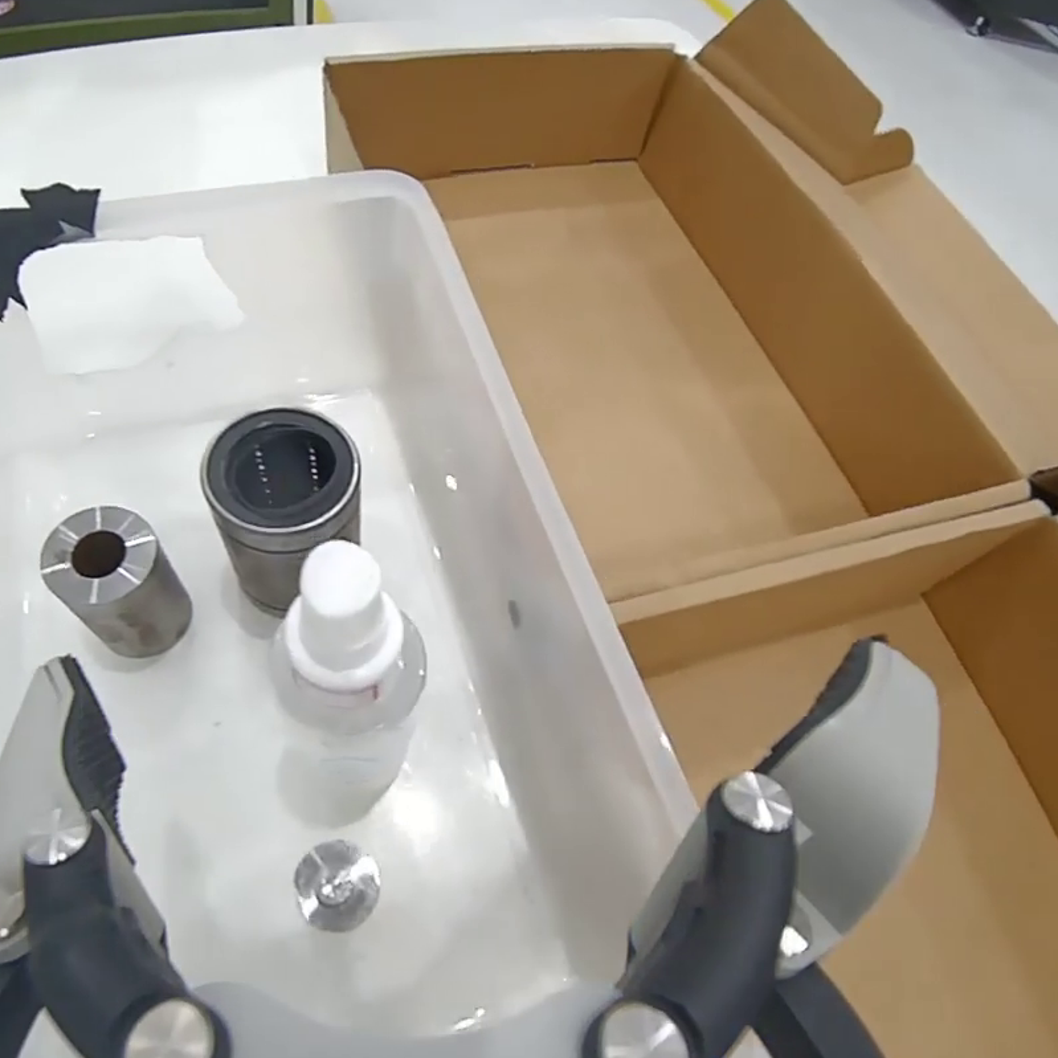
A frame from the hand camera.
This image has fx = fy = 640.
Before I do anything, I need to know how wide the bore at pixel (117, 583) is. (in millimeters) Roughly is fine. Return JSON. Answer: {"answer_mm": 36}
How far away from the viewer does the bore at pixel (117, 583) sit? (in millimeters) Roughly is fine. Return JSON. Answer: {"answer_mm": 209}
How long is the bore at pixel (117, 583) at its longest point? (in millimeters) Roughly is fine. Return JSON. Answer: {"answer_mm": 59}
